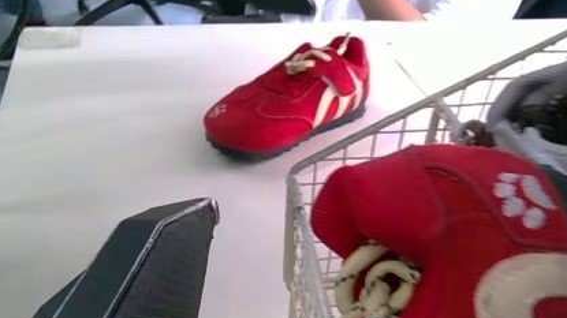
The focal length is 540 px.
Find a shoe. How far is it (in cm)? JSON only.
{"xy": [313, 93], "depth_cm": 43.0}
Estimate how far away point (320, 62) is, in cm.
43.7
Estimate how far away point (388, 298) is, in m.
0.14
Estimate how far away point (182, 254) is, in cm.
8.4
